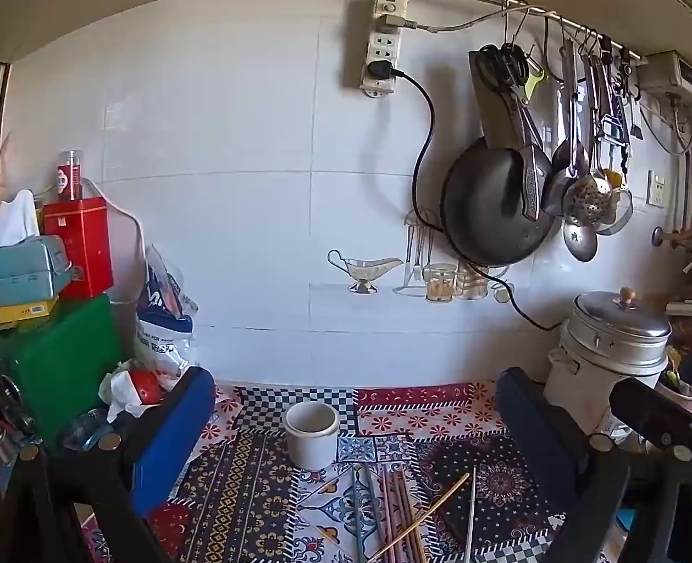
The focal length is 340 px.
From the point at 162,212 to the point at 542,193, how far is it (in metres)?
0.680

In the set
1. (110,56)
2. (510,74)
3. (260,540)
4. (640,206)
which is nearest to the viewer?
(260,540)

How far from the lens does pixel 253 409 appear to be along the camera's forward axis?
0.645 meters

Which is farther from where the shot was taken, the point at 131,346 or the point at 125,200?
the point at 131,346

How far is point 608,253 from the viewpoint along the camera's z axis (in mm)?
601

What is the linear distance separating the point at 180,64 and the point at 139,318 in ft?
1.520

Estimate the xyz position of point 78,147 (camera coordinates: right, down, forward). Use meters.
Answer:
(-0.568, -0.276, 0.504)

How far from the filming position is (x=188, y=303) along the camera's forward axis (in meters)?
0.548

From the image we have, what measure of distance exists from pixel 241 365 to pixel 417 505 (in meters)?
0.429

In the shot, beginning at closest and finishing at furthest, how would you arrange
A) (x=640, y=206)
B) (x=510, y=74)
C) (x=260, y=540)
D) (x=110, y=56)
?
(x=260, y=540) → (x=510, y=74) → (x=110, y=56) → (x=640, y=206)

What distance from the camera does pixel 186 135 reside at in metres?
0.516

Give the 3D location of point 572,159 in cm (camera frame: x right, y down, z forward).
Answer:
(38.7, -20.7, 45.6)

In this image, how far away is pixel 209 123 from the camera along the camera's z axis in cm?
51.2

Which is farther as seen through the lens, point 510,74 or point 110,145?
point 110,145

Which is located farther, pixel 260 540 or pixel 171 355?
pixel 171 355

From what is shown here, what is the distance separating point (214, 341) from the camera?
0.637m

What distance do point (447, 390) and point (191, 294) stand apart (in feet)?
1.832

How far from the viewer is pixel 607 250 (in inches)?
23.55

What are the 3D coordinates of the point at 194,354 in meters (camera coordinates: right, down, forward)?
(-0.268, 0.129, 0.547)

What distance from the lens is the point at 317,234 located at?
1.899 ft

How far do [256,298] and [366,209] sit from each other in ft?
0.844

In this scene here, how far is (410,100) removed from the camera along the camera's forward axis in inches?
20.05

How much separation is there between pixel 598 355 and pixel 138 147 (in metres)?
0.913
